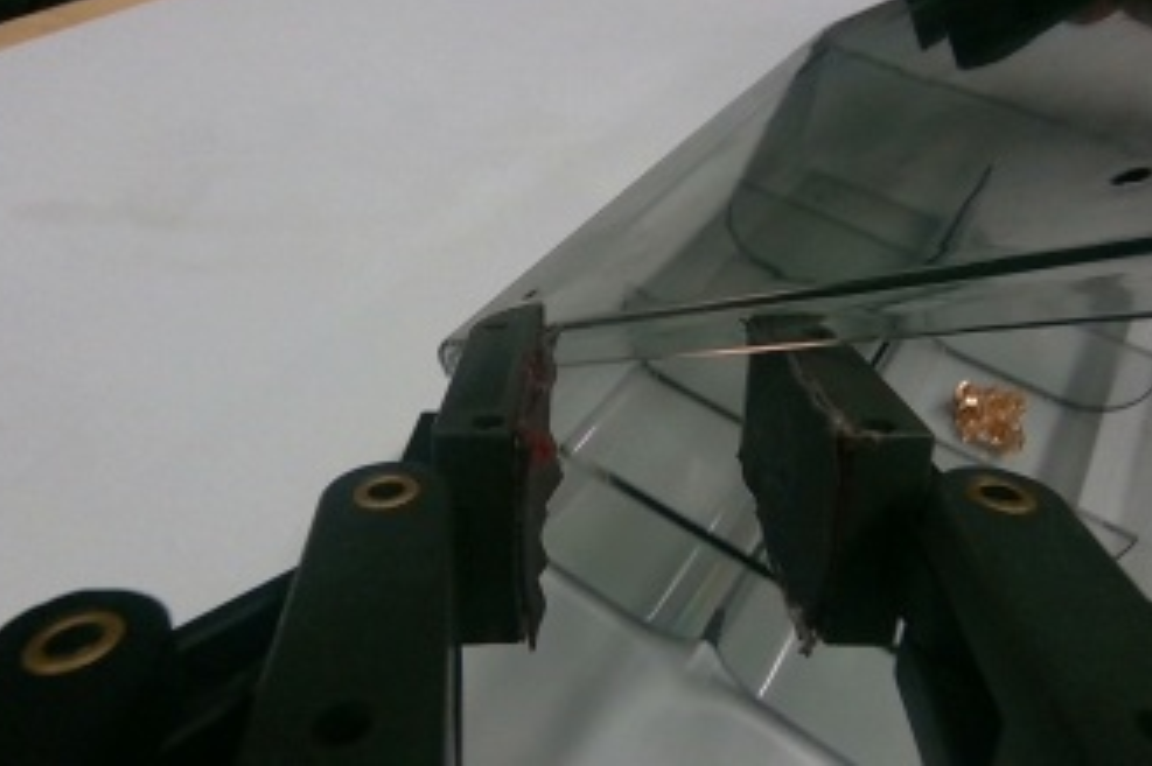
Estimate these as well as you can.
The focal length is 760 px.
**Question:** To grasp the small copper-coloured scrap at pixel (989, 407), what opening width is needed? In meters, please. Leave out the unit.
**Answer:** 0.017

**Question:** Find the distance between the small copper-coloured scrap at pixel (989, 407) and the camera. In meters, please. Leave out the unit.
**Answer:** 0.194

